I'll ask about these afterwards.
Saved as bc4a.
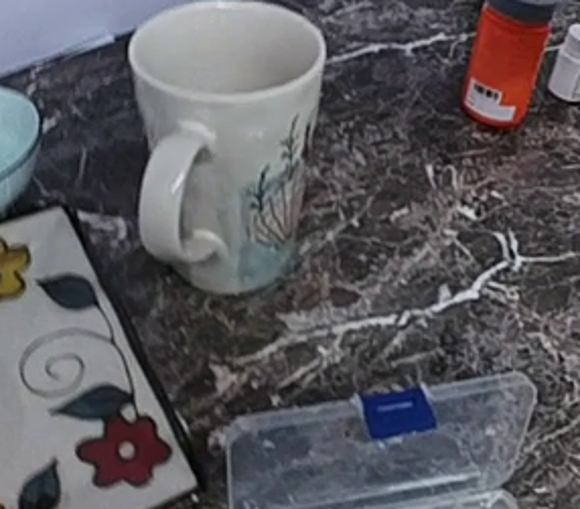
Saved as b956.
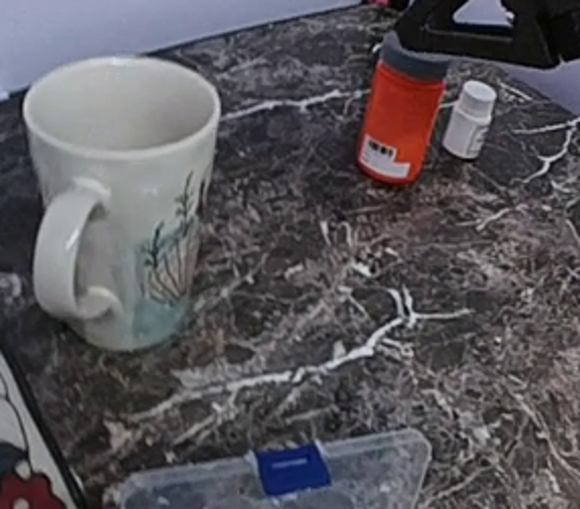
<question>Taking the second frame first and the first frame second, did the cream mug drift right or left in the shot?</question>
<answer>Right</answer>
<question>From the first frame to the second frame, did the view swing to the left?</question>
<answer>No</answer>
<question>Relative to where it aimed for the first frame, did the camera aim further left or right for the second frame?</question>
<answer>Right</answer>
